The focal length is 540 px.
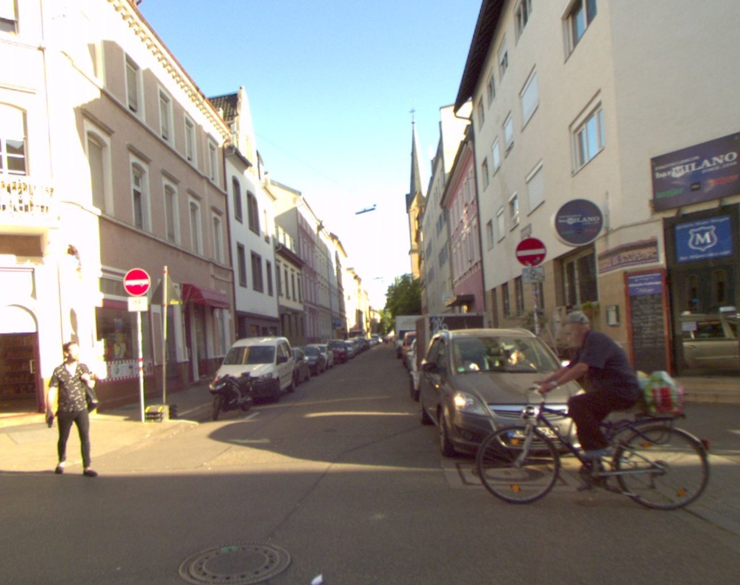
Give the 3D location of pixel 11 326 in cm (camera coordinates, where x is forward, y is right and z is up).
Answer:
(1103, -803, -71)

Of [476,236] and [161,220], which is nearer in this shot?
[161,220]

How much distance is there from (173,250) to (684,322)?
48.1 feet

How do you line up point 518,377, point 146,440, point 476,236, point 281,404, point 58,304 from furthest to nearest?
point 476,236
point 281,404
point 58,304
point 146,440
point 518,377

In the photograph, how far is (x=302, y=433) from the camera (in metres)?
9.00

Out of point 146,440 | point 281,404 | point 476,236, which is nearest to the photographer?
point 146,440

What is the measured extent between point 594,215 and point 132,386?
39.9ft

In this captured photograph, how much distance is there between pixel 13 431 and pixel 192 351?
30.2 ft

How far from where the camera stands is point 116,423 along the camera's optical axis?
37.4 ft

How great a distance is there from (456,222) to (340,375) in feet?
63.7

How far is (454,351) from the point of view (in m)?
7.68

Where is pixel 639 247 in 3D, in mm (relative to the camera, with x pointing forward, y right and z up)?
(11404, 4995, 803)

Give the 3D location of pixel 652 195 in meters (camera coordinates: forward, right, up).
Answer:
(11.31, 5.15, 1.76)

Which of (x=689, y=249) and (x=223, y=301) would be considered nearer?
(x=689, y=249)

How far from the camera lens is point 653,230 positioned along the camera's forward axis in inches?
443

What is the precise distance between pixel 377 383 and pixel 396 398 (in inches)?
179

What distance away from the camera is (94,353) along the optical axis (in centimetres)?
1245

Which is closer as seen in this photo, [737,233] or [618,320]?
[737,233]

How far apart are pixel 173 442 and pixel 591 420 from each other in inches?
303

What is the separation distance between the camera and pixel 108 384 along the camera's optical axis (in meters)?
13.0

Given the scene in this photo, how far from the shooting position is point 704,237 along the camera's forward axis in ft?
35.0

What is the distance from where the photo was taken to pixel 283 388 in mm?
15599

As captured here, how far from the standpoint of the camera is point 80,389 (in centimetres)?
650
